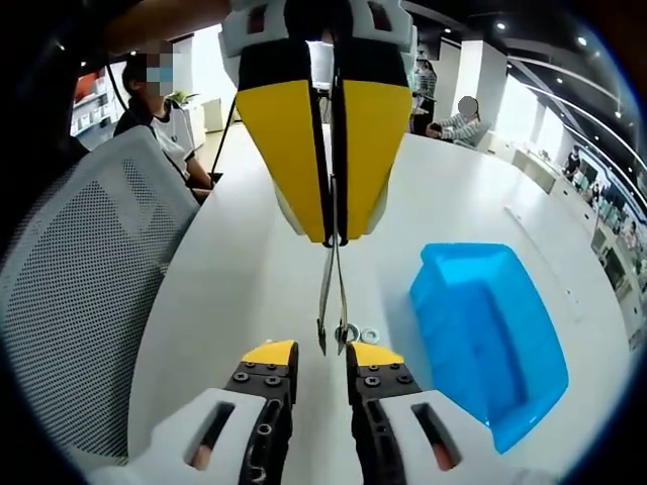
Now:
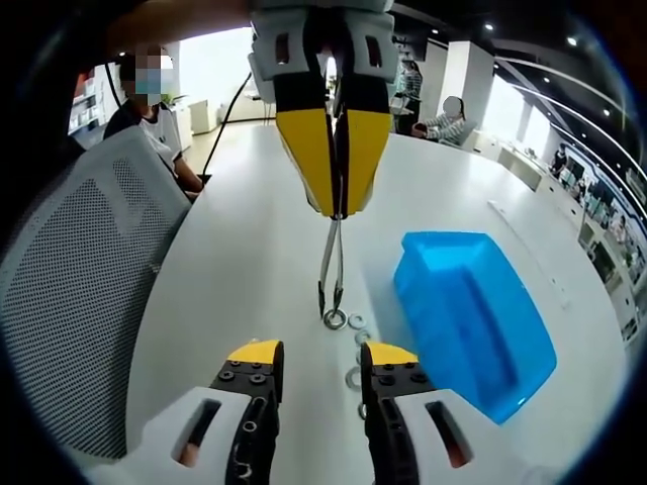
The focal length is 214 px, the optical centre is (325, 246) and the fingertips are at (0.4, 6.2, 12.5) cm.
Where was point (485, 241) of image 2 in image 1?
[504, 253]
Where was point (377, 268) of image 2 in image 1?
[394, 282]
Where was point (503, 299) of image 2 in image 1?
[520, 314]
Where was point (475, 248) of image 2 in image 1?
[494, 259]
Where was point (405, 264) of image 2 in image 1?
[423, 277]
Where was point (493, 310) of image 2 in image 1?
[509, 326]
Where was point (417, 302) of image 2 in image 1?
[433, 318]
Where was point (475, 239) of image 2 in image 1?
[494, 251]
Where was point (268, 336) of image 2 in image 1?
[282, 338]
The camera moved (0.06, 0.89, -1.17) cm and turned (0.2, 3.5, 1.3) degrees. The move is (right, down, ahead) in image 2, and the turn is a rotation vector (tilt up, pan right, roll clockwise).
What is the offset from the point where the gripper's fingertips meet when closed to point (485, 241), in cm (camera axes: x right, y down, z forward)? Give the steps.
Match in image 1: (504, 253)
Lens distortion: too large to triangulate
Estimated depth ≈ 18.7 cm
Right of the camera ≈ 17.7 cm
Down from the camera ≈ -0.5 cm
From the fingertips = (right, down, depth) − fingertips = (17.7, -0.5, 18.7) − (0.4, 6.2, 12.5) = (17.3, -6.7, 6.2) cm
If I closed now, would that point be between the fingertips? no
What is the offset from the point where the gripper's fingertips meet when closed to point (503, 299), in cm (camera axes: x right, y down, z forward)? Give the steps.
Match in image 1: (520, 314)
Lens distortion: too large to triangulate
Estimated depth ≈ 15.7 cm
Right of the camera ≈ 18.4 cm
Down from the camera ≈ 5.4 cm
From the fingertips = (right, down, depth) − fingertips = (18.4, 5.4, 15.7) − (0.4, 6.2, 12.5) = (18.0, -0.8, 3.2) cm
If I closed now, would that point be between the fingertips? no
